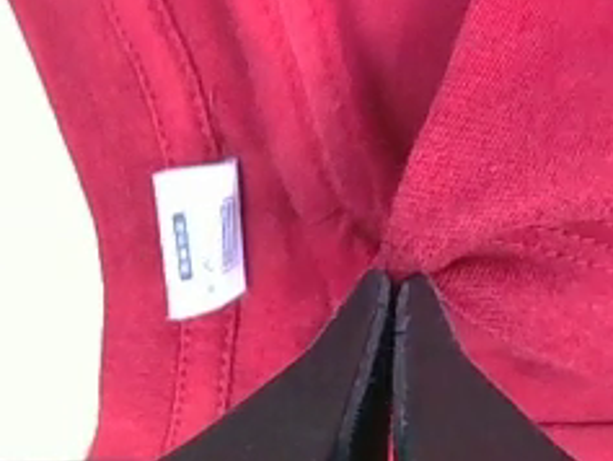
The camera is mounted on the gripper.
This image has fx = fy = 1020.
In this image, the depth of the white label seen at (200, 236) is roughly 18.3cm.
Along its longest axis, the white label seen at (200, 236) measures 2.7cm.
